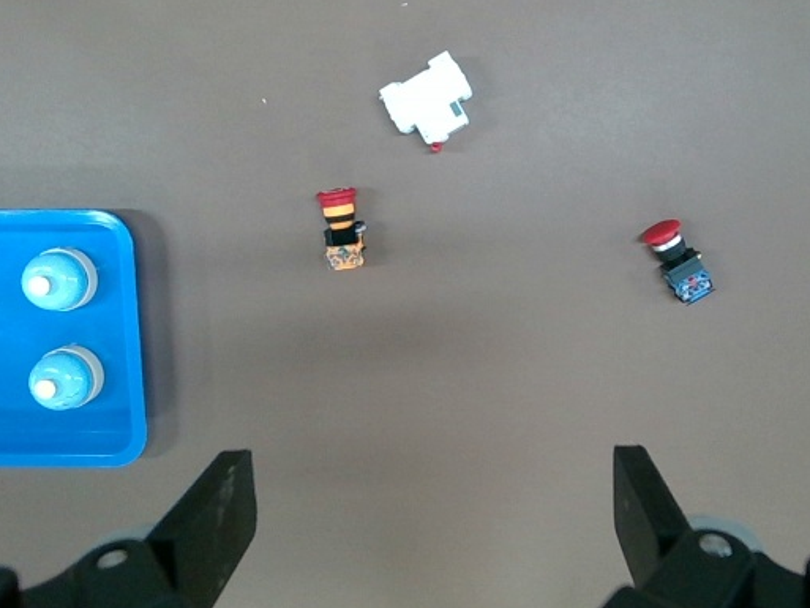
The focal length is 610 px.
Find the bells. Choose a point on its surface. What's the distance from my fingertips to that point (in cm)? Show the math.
Where the fingertips would meet: pixel (434, 458), depth ≈ 16.4 cm
Bells: pixel (59, 278), depth ≈ 58.7 cm
Forward = object depth - fingertip depth = 58.7 - 16.4 = 42.3 cm
Right of the fingertips ≈ -39.2 cm
Down from the fingertips ≈ -1.9 cm
Total distance = √(forward² + right² + down²) = √(42.3² + (-39.2)² + (-1.9)²) = 57.7 cm
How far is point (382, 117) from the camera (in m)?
0.599
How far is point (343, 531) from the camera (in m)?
0.651
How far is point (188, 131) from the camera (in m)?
0.605
